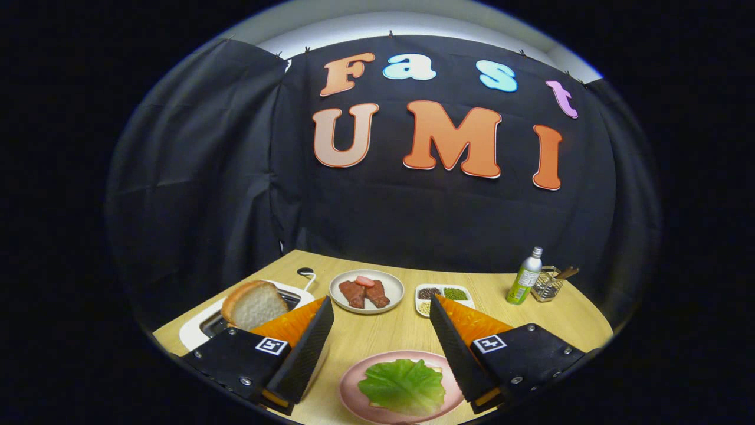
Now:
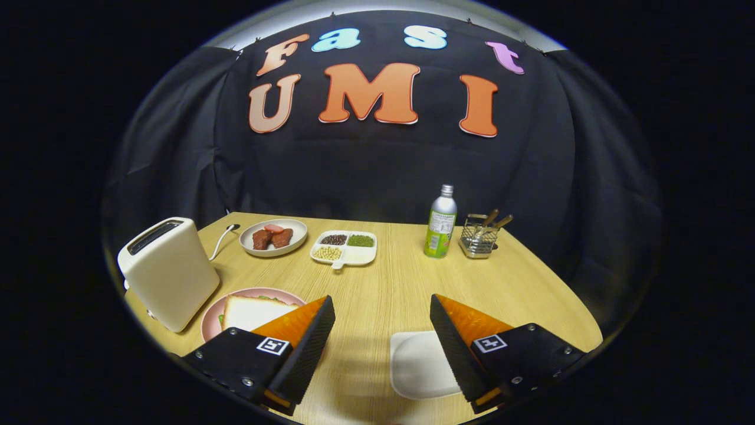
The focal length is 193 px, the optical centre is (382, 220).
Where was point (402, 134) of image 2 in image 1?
[483, 187]
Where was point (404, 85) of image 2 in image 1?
[488, 135]
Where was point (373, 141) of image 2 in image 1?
[457, 193]
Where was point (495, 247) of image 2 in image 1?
[558, 291]
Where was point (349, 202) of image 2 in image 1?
[427, 250]
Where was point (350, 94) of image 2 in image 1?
[437, 139]
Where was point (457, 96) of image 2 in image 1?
[531, 148]
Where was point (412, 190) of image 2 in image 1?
[488, 241]
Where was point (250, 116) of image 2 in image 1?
[315, 144]
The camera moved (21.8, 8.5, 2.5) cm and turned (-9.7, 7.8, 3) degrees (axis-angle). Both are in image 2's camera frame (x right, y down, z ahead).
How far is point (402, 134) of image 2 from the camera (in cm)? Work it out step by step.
In image 1: (483, 187)
Lens distortion: too large to triangulate
Depth ≈ 64.2 cm
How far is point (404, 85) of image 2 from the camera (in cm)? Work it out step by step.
In image 1: (488, 135)
Lens distortion: too large to triangulate
Depth ≈ 54.2 cm
